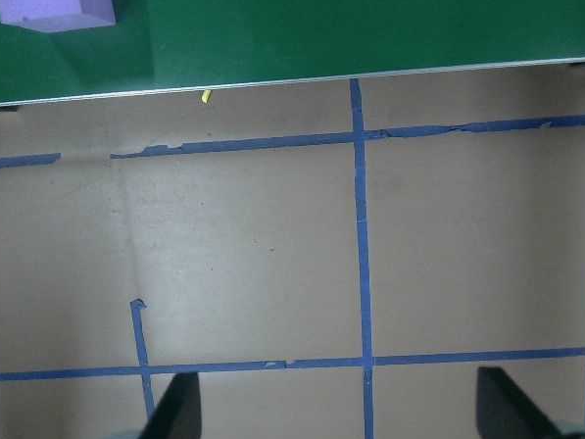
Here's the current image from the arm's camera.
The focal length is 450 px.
which farther the surface at x=137, y=6 vs the surface at x=345, y=327: the surface at x=345, y=327
camera-to-surface at x=200, y=173 distance: 46.3 cm
lens-to-surface at x=506, y=190 distance: 44.6 cm
the surface at x=401, y=269 distance from viewpoint: 47.0 cm
d(the surface at x=200, y=173, the surface at x=345, y=327): 22.3 cm
estimated depth of the surface at x=528, y=98: 42.8 cm
the surface at x=506, y=190–the surface at x=137, y=6 distance: 37.5 cm
